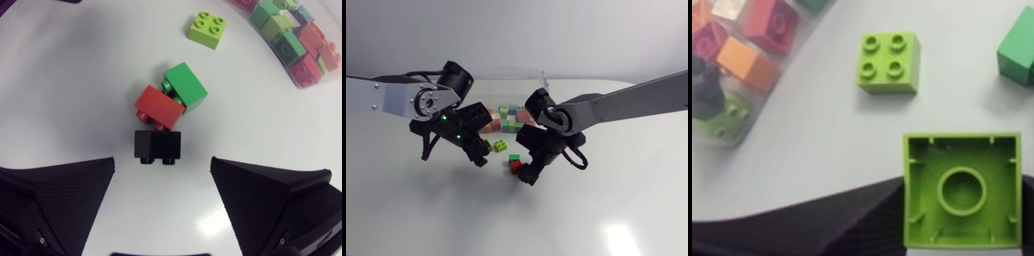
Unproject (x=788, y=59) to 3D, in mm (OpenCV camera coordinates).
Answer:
(-52, -45, 249)

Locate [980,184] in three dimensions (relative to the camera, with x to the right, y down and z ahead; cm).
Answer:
(3.2, 1.6, 9.9)

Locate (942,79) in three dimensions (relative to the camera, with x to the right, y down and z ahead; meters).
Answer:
(0.046, -0.028, 0.212)

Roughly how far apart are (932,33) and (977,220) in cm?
14.6

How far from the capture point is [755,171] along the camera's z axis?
25.0 centimetres

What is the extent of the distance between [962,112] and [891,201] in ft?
0.406

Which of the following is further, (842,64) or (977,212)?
(842,64)

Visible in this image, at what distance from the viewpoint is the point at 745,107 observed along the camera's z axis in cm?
24.1

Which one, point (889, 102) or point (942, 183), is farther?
point (889, 102)

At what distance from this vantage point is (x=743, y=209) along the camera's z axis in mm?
248

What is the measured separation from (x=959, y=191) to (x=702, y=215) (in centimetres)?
22.5

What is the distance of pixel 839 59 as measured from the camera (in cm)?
24.1

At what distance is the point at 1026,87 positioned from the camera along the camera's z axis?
191 mm

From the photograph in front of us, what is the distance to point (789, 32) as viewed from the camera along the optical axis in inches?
9.20

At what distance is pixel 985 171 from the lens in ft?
0.343

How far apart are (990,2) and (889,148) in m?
0.109

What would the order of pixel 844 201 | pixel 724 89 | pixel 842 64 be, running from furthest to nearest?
pixel 842 64 → pixel 724 89 → pixel 844 201

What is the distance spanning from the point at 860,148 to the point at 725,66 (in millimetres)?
93

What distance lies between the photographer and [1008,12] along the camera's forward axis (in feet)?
0.671

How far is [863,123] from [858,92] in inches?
0.80

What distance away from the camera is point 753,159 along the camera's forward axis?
0.252m

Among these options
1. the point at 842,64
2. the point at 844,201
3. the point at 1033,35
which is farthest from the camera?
the point at 842,64
